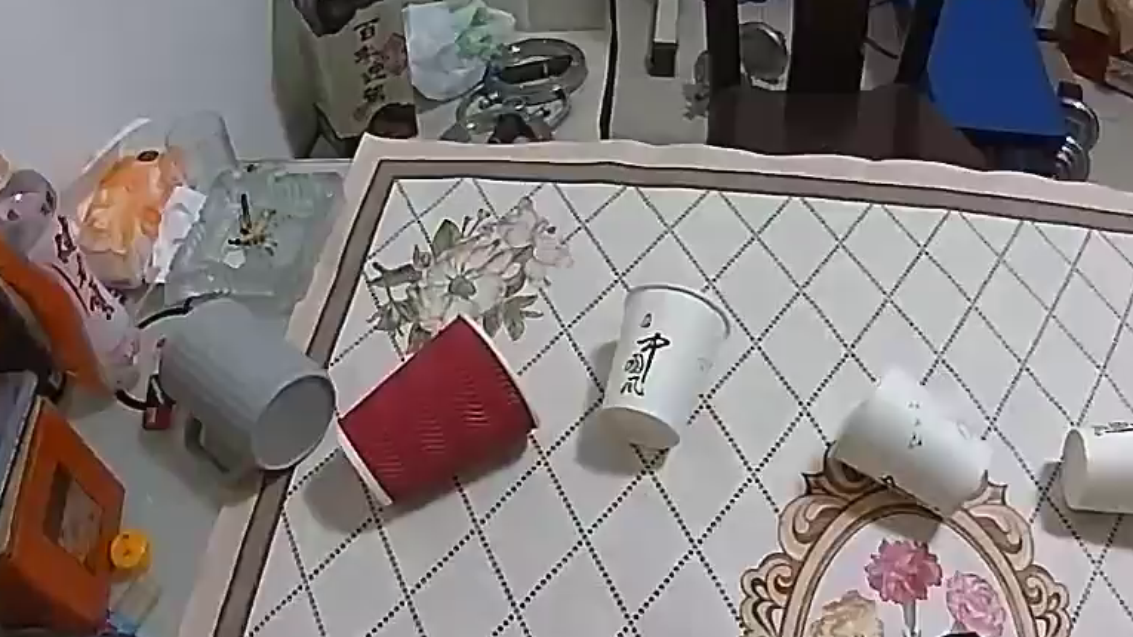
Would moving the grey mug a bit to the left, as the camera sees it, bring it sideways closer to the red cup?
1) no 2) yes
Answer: 1) no
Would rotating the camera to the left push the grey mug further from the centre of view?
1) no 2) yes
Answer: 1) no
